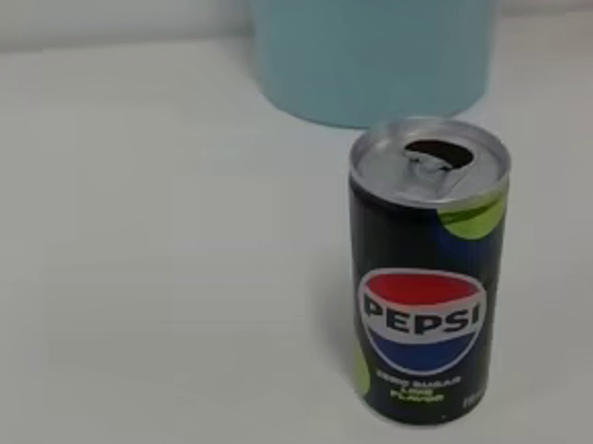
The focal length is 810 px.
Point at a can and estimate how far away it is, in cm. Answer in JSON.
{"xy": [428, 222], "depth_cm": 24.3}
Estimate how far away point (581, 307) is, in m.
0.349
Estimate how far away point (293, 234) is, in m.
0.395
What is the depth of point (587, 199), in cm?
41.8
